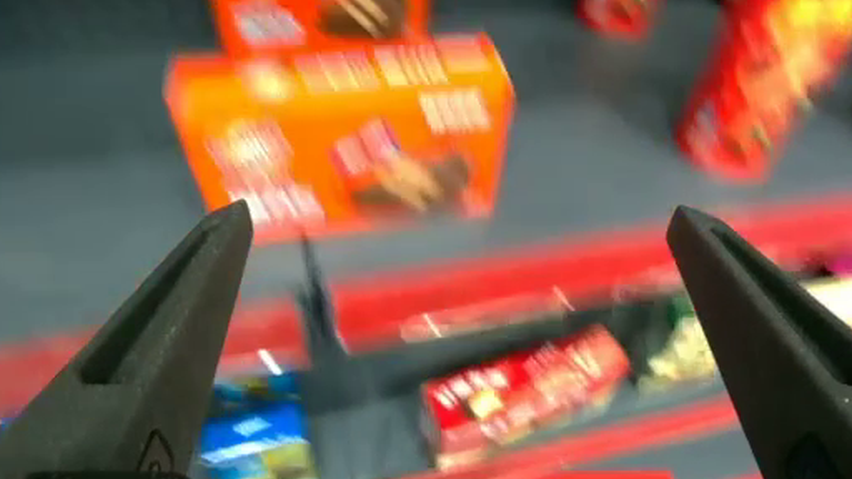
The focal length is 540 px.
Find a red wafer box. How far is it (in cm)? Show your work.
Position in the image: (518, 395)
Edge pixels: (424, 430), (627, 360)
Apparent size = √((627 − 424)² + (430 − 360)²) = 215 px
True size ≈ 25.9 cm
Depth = focal length × true size ÷ apparent size = 540 × 25.9 ÷ 215 = 65.1 cm
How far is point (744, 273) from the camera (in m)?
0.098
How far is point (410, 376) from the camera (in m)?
0.737
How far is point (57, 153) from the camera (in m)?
0.399
